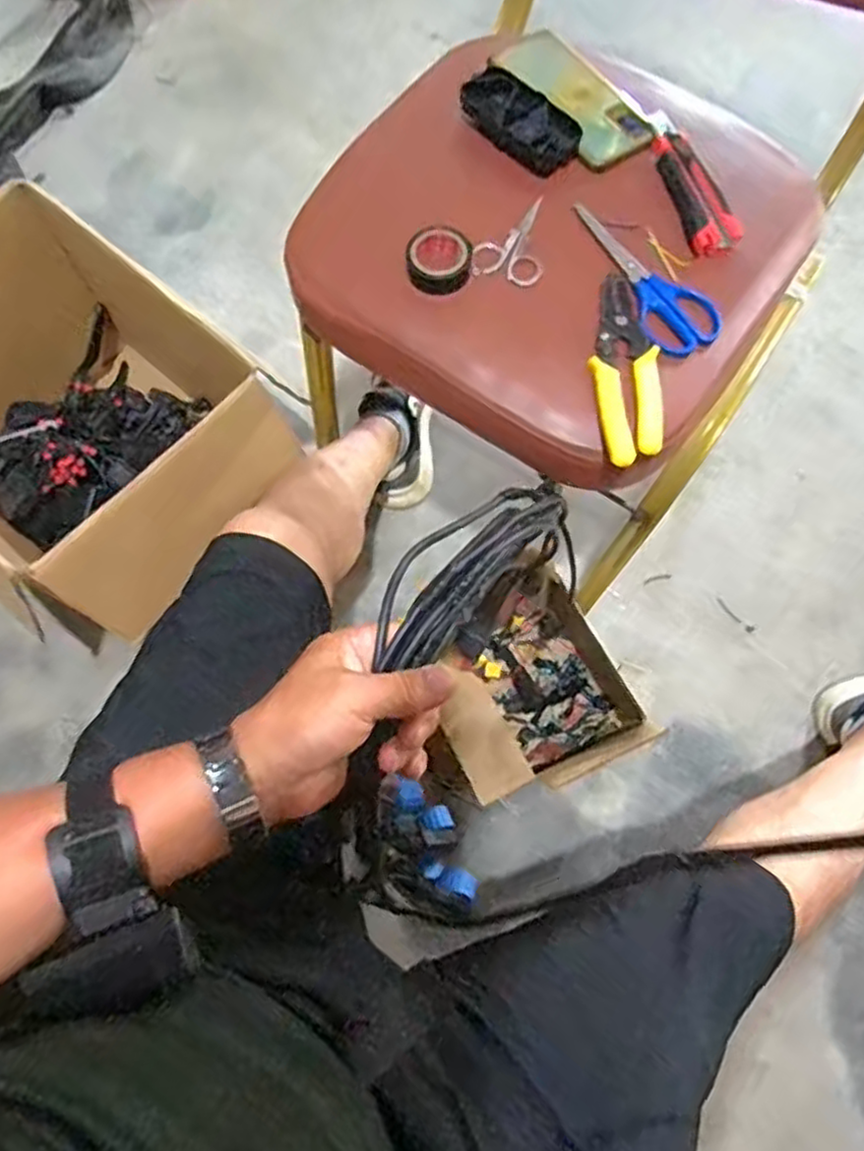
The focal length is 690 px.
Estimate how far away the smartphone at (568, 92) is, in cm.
62.3
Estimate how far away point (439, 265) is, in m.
0.545
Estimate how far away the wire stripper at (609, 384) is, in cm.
53.0
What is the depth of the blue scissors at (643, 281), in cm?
55.9
